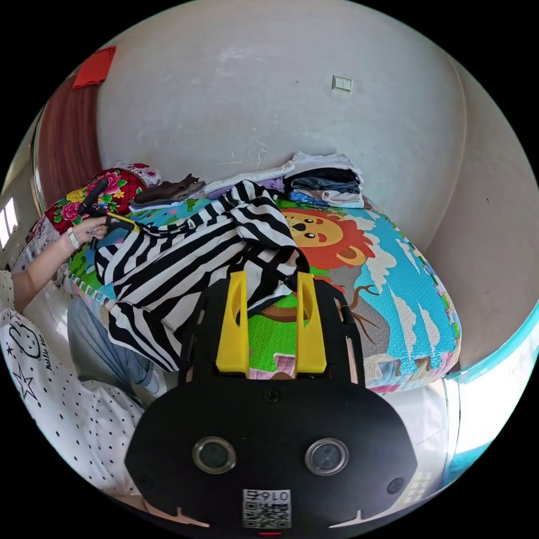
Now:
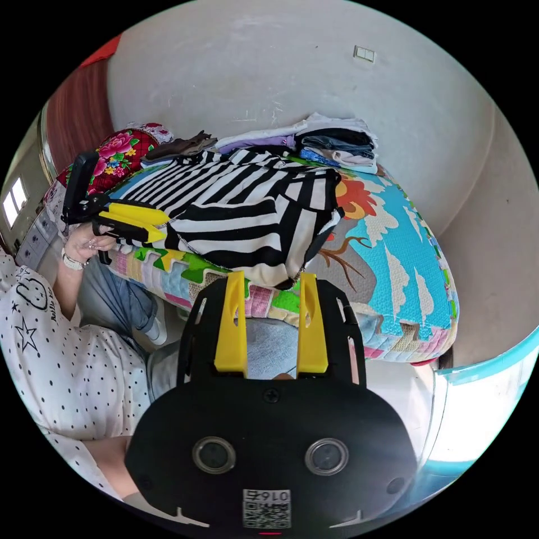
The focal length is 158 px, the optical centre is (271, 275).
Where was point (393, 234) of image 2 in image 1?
[394, 274]
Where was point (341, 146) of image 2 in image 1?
[329, 186]
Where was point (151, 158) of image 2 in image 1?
[140, 202]
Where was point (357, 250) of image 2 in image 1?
[367, 300]
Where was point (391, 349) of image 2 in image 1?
[407, 381]
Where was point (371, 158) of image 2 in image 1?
[358, 192]
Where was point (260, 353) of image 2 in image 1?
hidden
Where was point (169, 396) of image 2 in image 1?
on the gripper
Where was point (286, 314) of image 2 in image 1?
hidden
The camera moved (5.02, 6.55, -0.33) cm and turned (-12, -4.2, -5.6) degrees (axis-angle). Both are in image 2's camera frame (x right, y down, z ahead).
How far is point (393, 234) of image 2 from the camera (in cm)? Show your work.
In image 1: (394, 274)
Lens distortion: too large to triangulate
Depth by eye ≈ 33.8 cm
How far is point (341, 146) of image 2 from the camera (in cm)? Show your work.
In image 1: (329, 186)
Lens distortion: too large to triangulate
Depth by eye ≈ 53.8 cm
